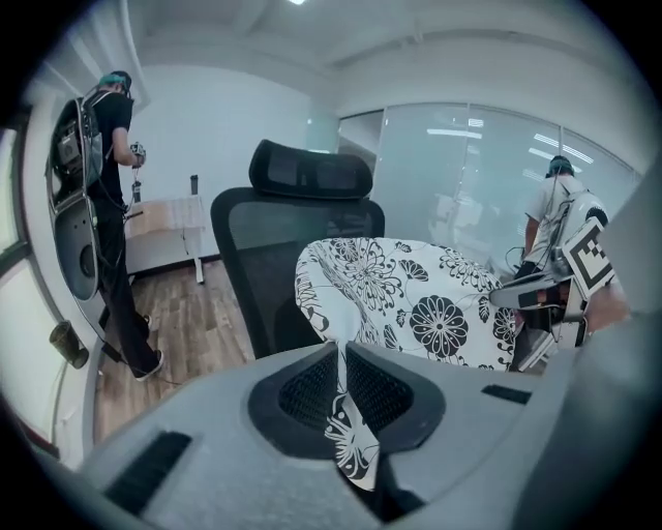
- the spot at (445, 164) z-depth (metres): 1.368
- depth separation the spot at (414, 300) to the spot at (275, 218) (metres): 0.146
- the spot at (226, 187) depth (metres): 1.529
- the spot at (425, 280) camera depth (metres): 0.215
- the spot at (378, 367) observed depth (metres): 0.070
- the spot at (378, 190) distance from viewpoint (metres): 2.063
